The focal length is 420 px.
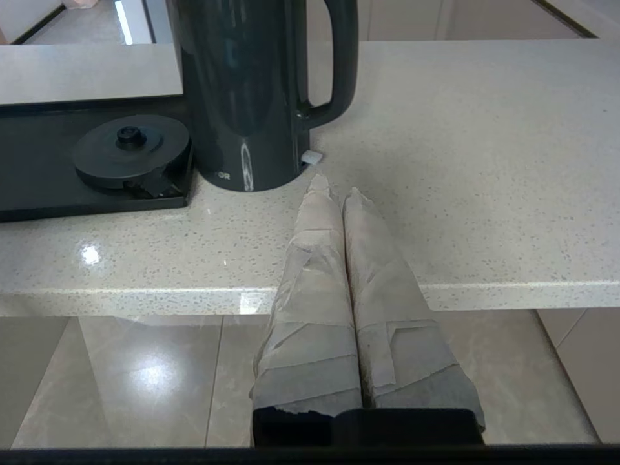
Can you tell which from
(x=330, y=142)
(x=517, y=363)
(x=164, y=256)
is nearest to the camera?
(x=164, y=256)

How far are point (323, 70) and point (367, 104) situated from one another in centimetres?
13.0

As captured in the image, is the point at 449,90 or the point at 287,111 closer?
the point at 287,111

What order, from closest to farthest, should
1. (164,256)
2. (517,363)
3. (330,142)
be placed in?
(164,256), (330,142), (517,363)

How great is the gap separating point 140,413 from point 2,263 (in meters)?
0.876

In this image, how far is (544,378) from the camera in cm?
118.6

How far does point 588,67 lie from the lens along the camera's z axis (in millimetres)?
699

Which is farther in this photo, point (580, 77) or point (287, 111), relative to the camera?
point (580, 77)

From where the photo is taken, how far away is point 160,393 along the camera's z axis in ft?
3.745

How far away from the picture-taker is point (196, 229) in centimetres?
41.3

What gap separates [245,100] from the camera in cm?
39.2

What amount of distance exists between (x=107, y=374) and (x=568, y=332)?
1.314m

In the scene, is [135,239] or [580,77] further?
[580,77]

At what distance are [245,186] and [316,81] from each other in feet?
0.972

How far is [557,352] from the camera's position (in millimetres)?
1221

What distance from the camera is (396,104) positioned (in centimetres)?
61.2

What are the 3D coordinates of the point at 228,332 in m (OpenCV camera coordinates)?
(-0.250, 0.304, 1.261)

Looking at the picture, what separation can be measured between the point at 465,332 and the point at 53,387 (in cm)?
124.8

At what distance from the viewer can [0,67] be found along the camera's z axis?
26.91 inches

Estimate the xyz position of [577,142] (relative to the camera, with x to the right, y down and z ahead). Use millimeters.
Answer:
(348, -117, 541)

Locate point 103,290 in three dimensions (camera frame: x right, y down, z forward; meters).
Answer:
(-0.180, 0.050, 0.358)

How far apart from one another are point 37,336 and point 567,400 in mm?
1511

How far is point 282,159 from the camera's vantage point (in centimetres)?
44.5
